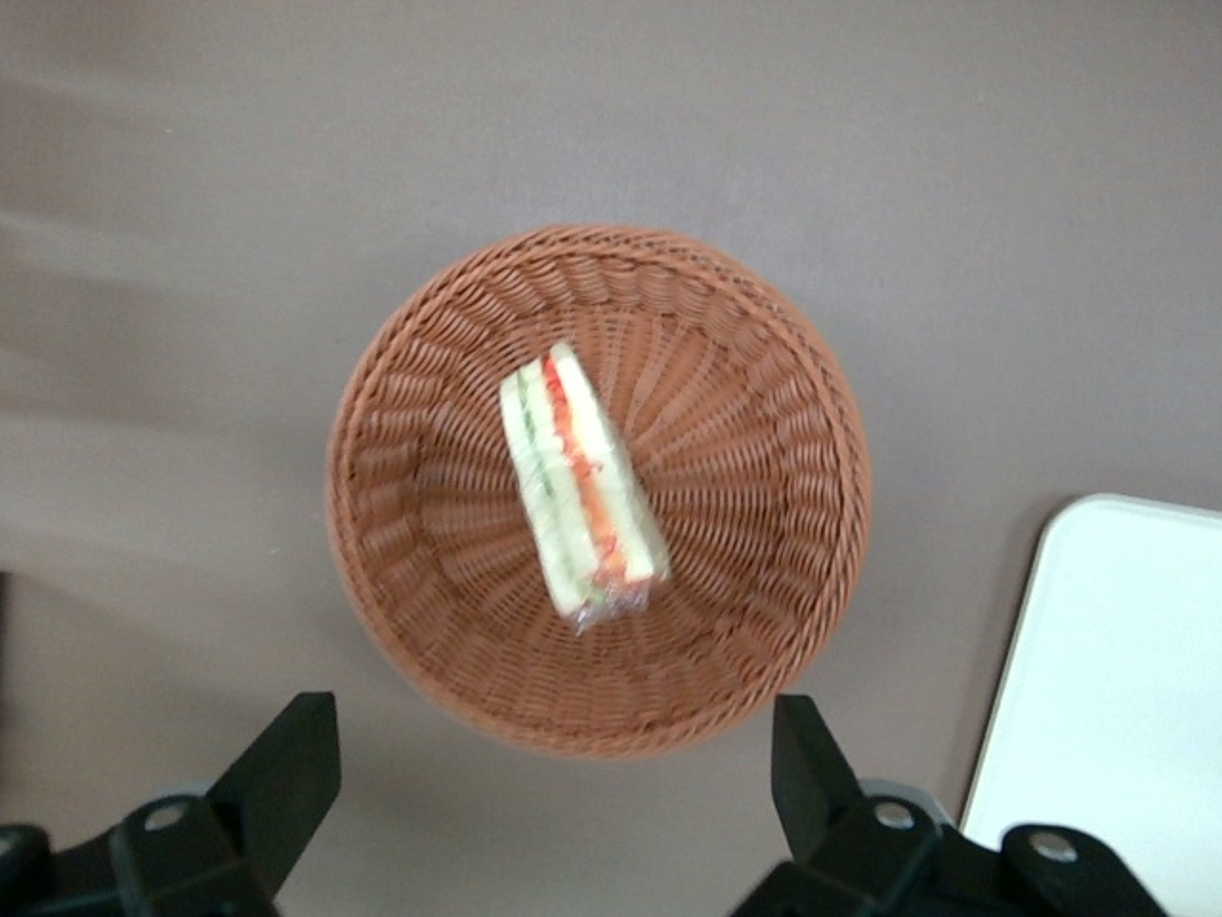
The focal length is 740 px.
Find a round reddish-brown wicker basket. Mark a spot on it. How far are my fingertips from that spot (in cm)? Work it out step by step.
Where the fingertips would meet: at (561, 705), depth ≈ 16.3 cm
Round reddish-brown wicker basket: at (421, 402), depth ≈ 42.5 cm
Forward = object depth - fingertip depth = 42.5 - 16.3 = 26.2 cm
Right of the fingertips ≈ -10.0 cm
Down from the fingertips ≈ -9.0 cm
Distance = √(forward² + right² + down²) = √(26.2² + (-10.0)² + (-9.0)²) = 29.5 cm
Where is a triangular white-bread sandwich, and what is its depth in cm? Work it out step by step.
Location: (581, 501)
Opposite edges: (524, 505), (628, 463)
Apparent span = √((628 - 524)² + (505 - 463)²) = 112 px
Actual span ≈ 5.4 cm
Distance from the camera = focal length × actual span / apparent span = 740 × 5.4 / 112 = 35.7 cm
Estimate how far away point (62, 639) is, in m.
0.479
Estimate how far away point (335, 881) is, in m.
0.502
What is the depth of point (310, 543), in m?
0.463
